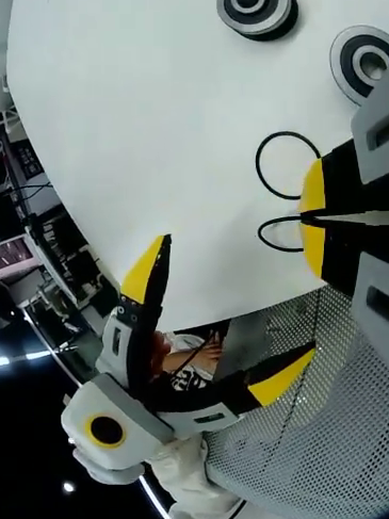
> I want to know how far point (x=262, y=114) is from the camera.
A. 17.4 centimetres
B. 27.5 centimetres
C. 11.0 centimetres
C
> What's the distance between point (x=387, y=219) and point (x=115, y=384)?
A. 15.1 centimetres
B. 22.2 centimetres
B
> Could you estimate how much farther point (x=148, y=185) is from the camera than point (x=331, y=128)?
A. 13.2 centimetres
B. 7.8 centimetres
A
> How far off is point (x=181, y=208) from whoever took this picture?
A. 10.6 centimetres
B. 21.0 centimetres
B
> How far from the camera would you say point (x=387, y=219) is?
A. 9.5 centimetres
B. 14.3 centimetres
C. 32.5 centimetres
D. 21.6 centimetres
A
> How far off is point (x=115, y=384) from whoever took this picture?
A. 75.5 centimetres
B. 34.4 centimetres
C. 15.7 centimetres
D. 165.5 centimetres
C
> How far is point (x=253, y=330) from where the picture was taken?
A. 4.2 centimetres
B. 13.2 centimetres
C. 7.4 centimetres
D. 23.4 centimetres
D
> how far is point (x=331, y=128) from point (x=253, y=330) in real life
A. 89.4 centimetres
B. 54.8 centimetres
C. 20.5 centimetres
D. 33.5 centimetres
C
